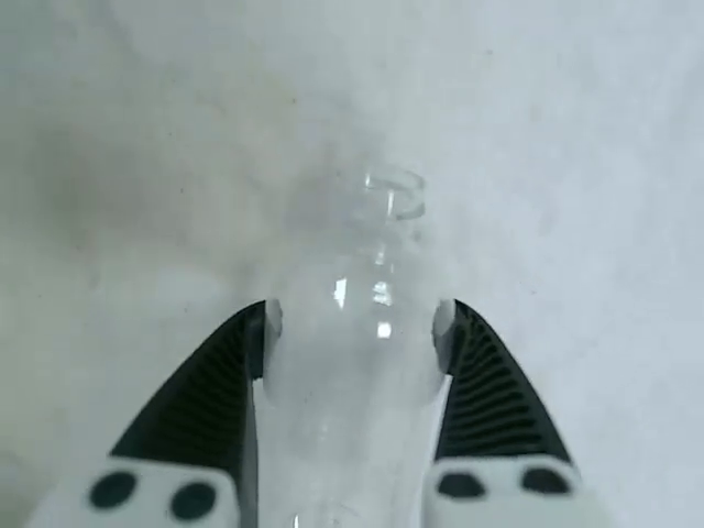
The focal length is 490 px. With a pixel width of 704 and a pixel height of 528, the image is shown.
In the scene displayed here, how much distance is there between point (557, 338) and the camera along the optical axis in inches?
5.63

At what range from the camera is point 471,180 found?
0.412 feet

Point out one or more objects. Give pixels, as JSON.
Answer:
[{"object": "uncapped clear bottle", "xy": [376, 259]}]

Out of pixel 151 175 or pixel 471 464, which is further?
pixel 151 175

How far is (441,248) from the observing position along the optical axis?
0.439 feet

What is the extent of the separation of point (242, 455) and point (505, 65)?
9.9 cm

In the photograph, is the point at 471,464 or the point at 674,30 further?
the point at 674,30

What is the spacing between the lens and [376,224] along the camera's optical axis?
0.132m

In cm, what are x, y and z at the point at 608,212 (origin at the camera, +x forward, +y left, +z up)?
(12.7, -6.3, 1.3)

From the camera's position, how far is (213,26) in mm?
114

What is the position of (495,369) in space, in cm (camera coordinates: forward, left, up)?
(10.7, -2.9, -2.3)

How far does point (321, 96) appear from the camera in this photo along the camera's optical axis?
0.119m

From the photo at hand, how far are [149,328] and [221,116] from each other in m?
0.068

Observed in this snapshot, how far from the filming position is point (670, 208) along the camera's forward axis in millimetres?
126

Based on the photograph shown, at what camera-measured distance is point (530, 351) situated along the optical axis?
14.5 centimetres

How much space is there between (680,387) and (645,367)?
13 millimetres

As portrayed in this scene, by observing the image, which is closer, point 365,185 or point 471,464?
point 471,464

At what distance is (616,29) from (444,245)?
0.063 meters
